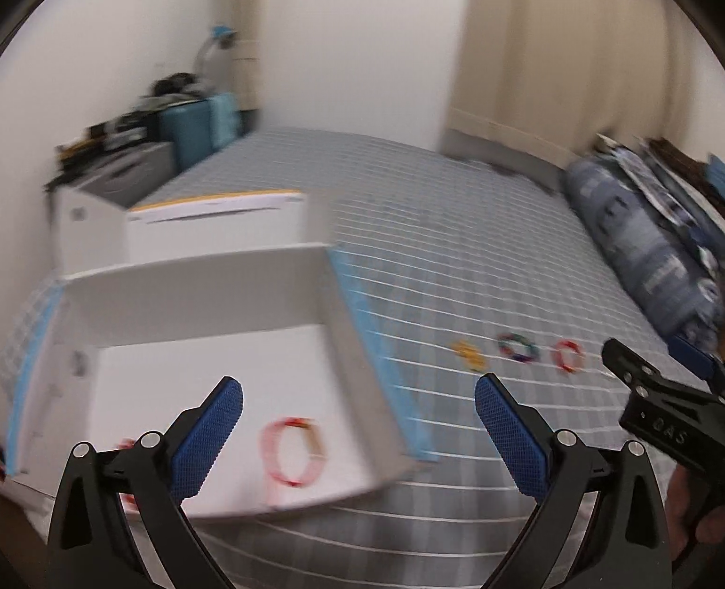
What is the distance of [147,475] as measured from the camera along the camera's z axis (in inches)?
1.82

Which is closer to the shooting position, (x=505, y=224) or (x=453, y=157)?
(x=505, y=224)

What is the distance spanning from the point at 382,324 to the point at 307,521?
0.266 metres

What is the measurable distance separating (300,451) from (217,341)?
0.558 ft

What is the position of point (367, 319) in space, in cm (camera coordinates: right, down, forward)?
(0.4, 2.0, 23.5)

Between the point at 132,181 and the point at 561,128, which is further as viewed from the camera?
the point at 561,128

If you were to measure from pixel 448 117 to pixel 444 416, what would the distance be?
105.9 cm

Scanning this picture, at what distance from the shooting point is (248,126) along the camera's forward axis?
1.158 m

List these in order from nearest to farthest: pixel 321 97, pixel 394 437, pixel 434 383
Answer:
pixel 394 437
pixel 434 383
pixel 321 97

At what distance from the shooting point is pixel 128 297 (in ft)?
0.801

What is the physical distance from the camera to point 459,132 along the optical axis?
1032mm

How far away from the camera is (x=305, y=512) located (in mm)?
202

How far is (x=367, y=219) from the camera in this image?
0.654m

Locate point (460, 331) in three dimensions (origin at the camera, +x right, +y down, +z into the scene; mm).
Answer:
(143, 53, 403)

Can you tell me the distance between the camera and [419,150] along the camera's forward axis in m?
1.082

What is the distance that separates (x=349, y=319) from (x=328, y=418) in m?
0.107

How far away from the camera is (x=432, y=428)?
282 mm
